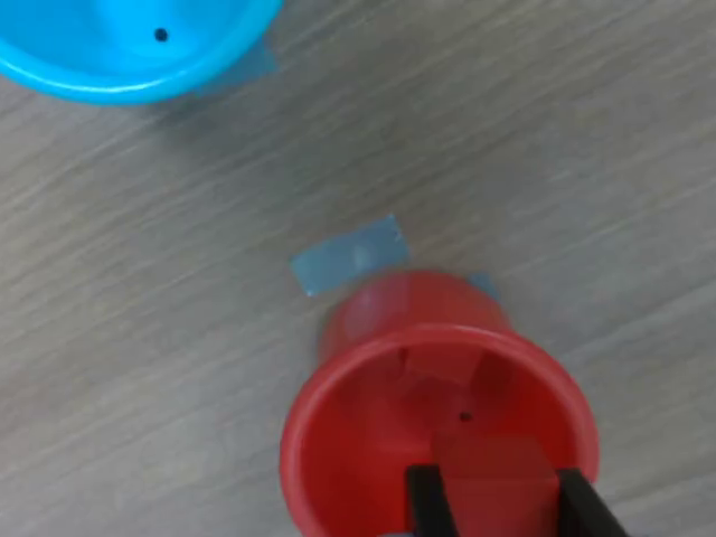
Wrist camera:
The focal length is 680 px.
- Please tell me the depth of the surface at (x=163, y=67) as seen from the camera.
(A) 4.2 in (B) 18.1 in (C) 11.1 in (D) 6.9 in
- D
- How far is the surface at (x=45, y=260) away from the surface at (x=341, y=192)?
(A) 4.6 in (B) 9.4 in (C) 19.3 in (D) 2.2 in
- A
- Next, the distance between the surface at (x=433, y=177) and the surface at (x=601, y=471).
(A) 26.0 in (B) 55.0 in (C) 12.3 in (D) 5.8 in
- D
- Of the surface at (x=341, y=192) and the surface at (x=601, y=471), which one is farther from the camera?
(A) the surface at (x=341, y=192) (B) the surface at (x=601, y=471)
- B
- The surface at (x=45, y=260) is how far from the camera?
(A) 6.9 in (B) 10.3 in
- B
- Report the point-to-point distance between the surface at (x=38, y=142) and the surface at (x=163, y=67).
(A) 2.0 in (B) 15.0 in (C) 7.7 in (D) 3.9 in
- D
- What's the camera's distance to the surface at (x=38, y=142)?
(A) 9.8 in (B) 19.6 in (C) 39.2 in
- A
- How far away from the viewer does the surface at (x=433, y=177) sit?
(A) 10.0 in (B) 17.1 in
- A
